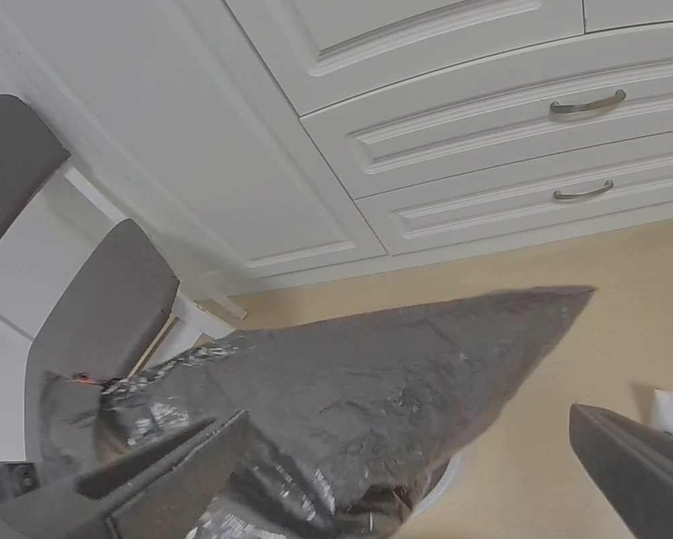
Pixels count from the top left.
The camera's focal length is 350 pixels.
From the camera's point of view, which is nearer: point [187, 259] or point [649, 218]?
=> Point [649, 218]
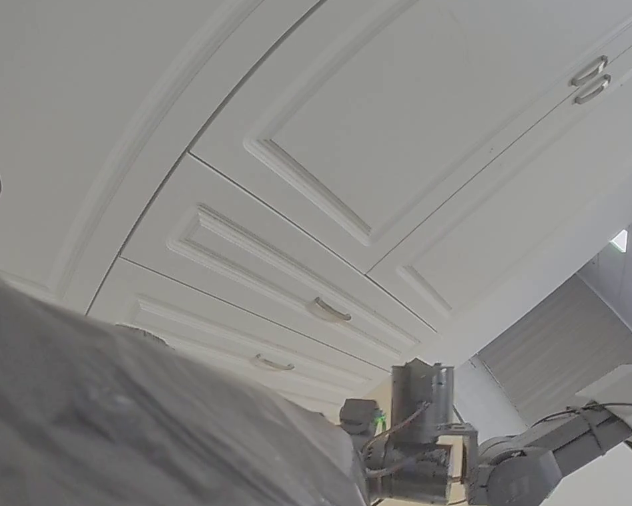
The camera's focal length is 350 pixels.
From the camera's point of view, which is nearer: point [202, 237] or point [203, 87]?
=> Point [203, 87]
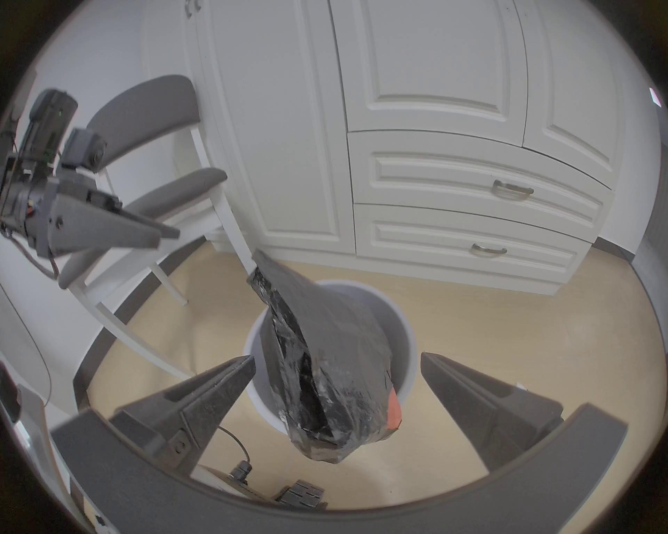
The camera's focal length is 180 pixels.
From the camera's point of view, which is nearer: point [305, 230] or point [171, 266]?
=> Point [305, 230]
